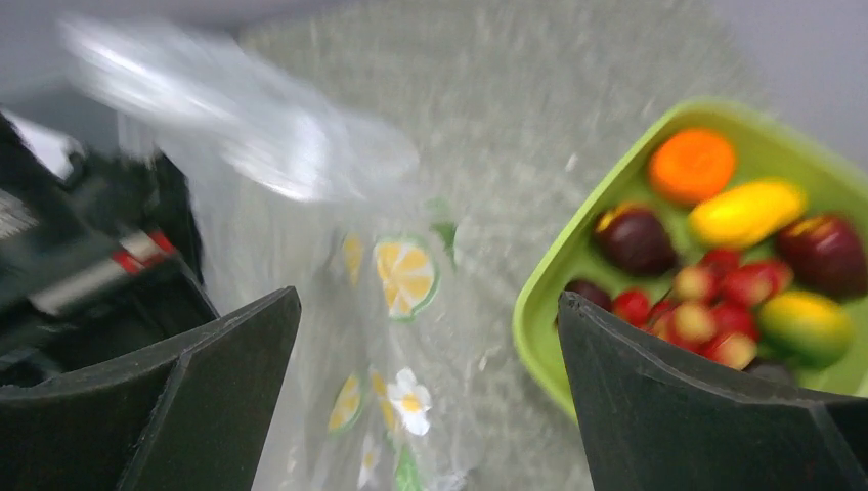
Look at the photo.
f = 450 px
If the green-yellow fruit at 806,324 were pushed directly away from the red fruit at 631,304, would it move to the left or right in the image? Right
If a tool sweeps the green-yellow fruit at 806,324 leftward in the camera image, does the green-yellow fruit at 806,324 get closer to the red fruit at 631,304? Yes
